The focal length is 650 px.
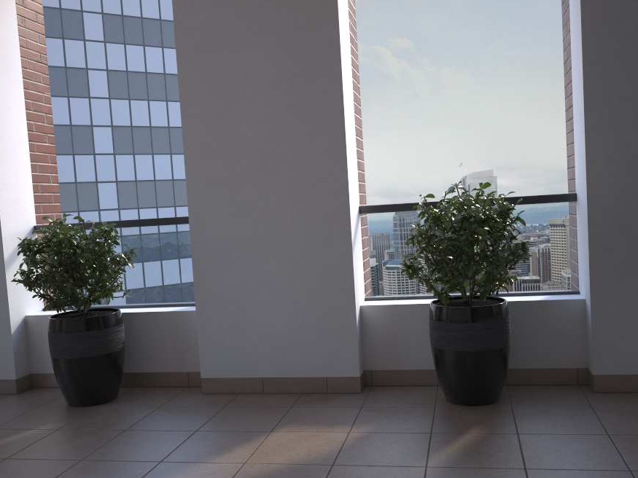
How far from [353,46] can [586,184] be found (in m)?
1.70

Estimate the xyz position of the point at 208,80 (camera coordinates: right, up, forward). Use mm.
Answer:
(-653, 941, 3886)

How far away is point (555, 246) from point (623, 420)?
1136 mm

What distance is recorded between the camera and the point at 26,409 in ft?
12.9

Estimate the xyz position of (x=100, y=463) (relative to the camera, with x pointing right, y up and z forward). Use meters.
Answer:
(-1.00, -1.03, 2.98)

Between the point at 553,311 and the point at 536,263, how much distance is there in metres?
0.33

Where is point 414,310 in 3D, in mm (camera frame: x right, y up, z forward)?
(572, -426, 3846)

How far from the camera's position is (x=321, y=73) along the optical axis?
3.73 meters

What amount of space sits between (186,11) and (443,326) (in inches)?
93.4

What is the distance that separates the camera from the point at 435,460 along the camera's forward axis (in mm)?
2736

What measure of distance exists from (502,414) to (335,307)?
1.12m

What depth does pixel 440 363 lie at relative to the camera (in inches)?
136

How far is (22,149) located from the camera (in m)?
4.52

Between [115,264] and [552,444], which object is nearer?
[552,444]

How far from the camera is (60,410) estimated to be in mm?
3872

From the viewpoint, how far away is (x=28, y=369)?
4.43 metres

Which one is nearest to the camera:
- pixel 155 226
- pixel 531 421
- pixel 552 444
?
pixel 552 444

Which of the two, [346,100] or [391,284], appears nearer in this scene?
[346,100]

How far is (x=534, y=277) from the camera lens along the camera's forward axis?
3.87 metres

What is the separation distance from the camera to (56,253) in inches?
149

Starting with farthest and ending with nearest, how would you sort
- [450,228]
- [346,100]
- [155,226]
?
1. [155,226]
2. [346,100]
3. [450,228]

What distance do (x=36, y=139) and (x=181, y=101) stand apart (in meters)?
1.39

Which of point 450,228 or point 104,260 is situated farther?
point 104,260
